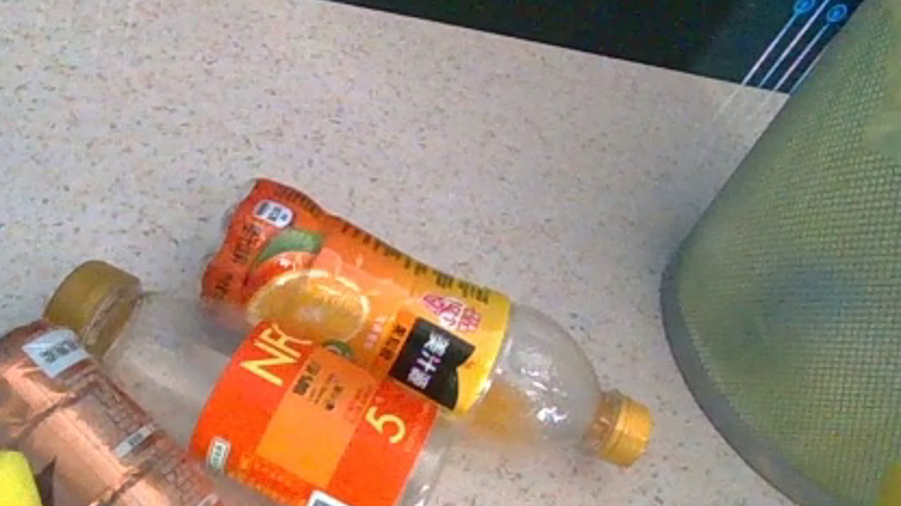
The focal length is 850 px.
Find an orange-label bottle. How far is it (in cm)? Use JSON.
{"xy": [298, 424], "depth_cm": 29.6}
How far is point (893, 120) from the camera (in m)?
0.34
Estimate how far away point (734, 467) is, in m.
0.43
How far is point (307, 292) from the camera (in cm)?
34.1
